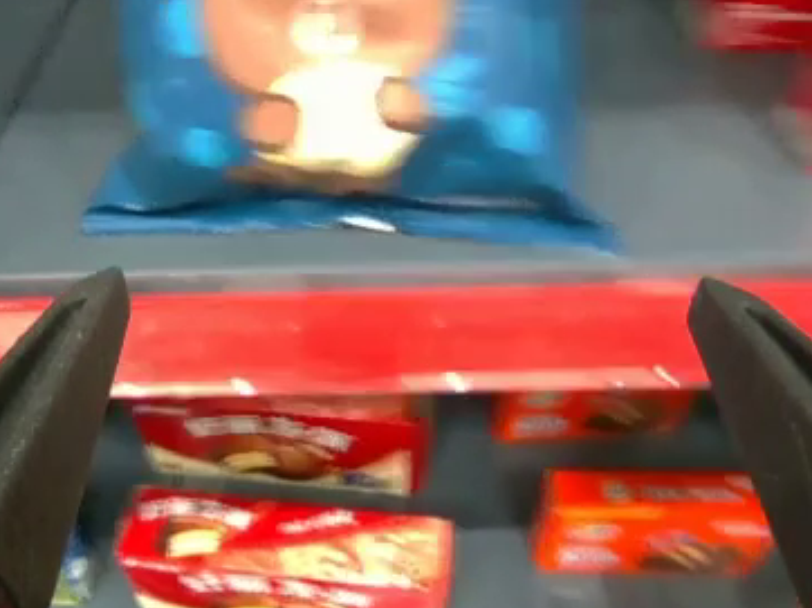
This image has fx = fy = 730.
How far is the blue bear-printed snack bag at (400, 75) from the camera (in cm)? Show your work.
Actual span ~ 16.5 cm
Edge pixels: (126, 67), (573, 81)
Span in pixels = sqrt((573 - 126)**2 + (81 - 67)**2) = 447 px
Distance = focal length * actual span / span in pixels = 730 * 16.5 / 447 = 26.9 cm
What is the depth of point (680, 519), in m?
0.568
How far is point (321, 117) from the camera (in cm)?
26.3
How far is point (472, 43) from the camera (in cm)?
25.6
